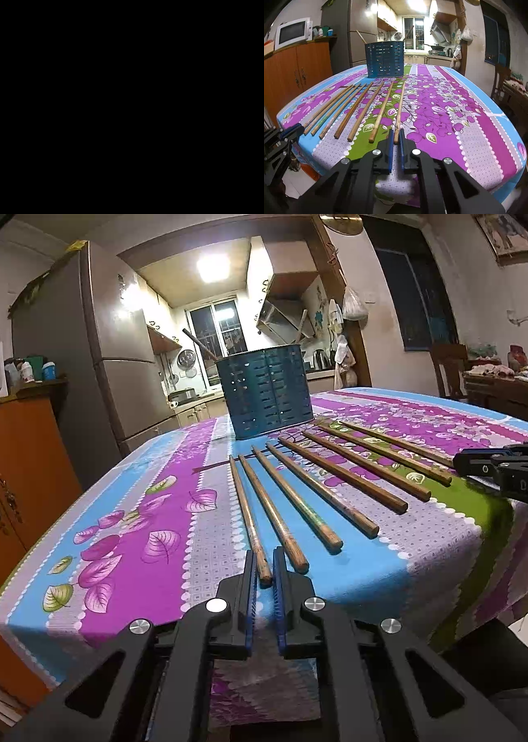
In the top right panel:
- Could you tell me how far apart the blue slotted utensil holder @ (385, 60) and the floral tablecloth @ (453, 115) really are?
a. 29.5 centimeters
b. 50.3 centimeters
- a
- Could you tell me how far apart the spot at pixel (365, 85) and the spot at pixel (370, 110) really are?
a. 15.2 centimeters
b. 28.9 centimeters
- a
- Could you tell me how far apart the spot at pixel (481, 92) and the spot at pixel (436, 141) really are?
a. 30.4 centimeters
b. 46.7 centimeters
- a
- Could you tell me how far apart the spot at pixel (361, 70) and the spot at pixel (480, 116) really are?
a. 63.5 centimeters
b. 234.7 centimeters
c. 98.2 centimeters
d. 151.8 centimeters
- a
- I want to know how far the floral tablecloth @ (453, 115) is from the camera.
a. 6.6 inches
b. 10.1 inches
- a
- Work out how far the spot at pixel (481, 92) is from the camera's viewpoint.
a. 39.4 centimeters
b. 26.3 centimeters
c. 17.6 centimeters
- b
